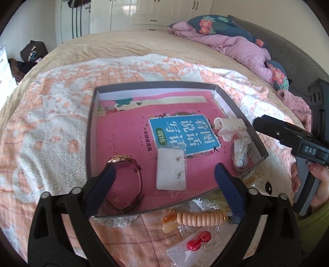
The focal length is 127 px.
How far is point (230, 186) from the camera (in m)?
0.077
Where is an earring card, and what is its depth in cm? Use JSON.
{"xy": [171, 169], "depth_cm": 17.1}
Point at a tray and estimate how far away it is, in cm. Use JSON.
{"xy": [90, 131], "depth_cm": 16.5}
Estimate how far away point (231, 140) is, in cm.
23.7
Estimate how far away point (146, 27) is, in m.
1.789
